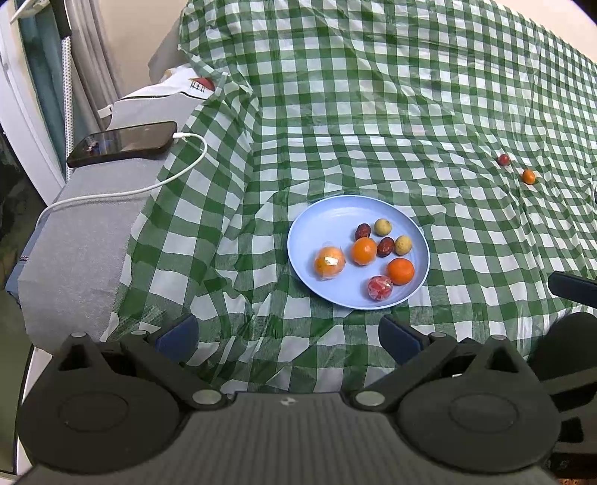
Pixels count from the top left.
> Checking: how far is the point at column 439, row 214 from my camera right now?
43.0 centimeters
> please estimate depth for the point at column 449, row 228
41.1 centimeters
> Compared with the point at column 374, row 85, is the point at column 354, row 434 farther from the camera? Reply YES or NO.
NO
